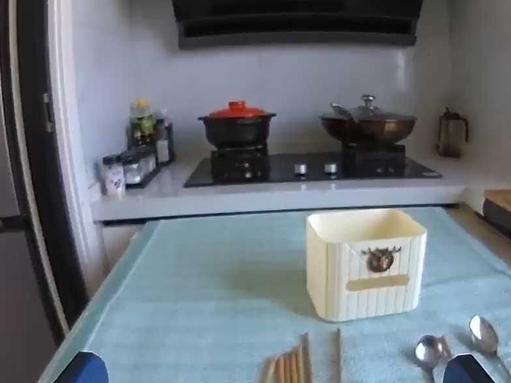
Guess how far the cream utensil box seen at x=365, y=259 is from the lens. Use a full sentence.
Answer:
Measured from the camera, the cream utensil box seen at x=365, y=259 is 53.7cm away.
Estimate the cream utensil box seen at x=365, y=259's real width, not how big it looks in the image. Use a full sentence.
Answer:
In reality, the cream utensil box seen at x=365, y=259 is 17.3cm wide.
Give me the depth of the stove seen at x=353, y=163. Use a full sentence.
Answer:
The stove seen at x=353, y=163 is at a depth of 123.9cm.
